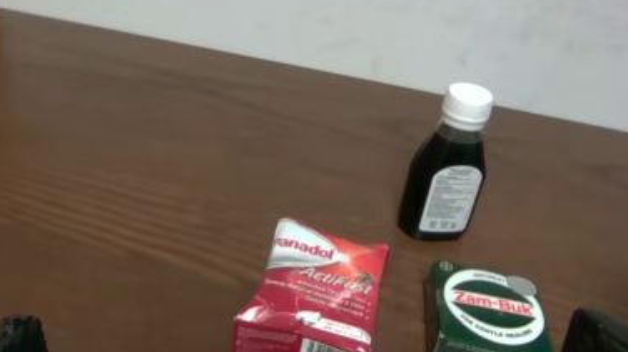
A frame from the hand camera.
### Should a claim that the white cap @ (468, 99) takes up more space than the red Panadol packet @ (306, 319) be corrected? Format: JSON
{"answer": "yes"}

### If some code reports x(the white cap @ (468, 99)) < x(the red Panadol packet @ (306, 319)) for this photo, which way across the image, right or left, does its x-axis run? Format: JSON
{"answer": "left"}

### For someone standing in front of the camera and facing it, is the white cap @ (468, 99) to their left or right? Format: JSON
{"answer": "left"}

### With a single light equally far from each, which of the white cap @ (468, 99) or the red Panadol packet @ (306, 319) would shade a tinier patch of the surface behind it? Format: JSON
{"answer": "the white cap"}

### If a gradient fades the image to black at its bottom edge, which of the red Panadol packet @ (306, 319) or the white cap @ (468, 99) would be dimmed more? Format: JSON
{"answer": "the red Panadol packet"}

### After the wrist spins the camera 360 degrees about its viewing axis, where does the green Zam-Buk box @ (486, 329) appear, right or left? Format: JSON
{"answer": "right"}

